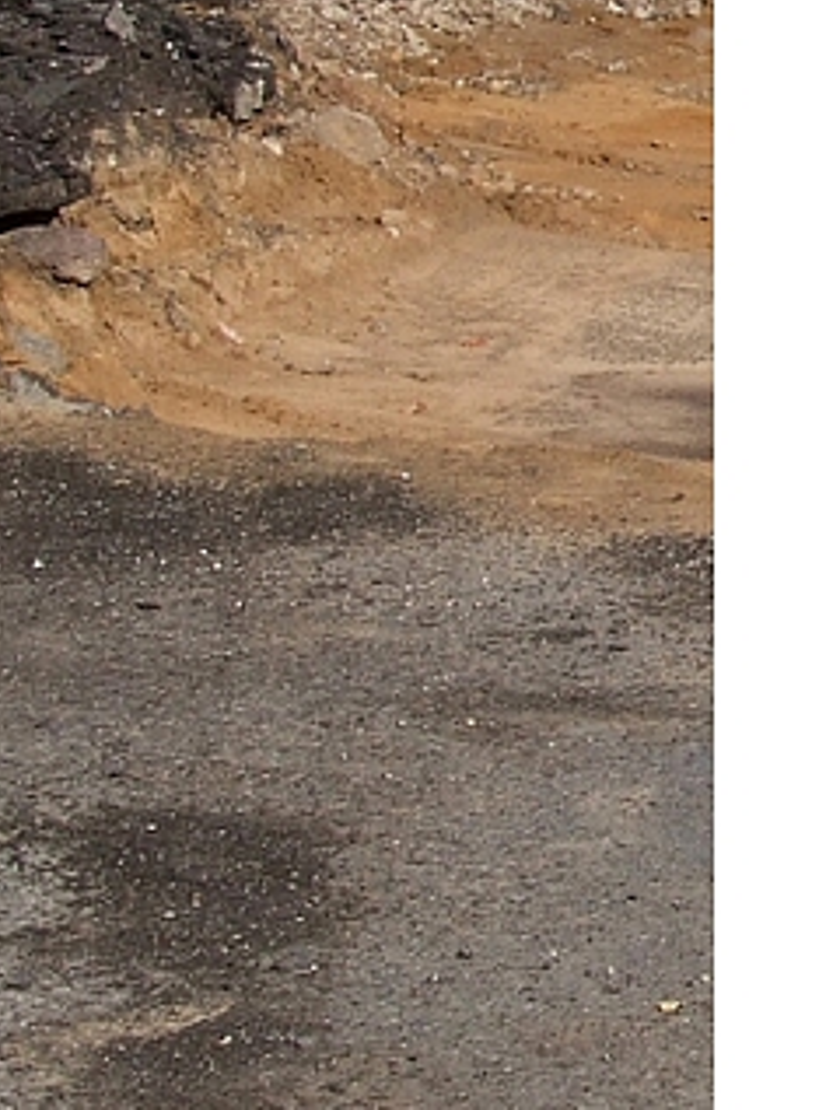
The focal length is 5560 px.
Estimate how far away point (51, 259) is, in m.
11.899
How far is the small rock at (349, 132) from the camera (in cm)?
1476.0
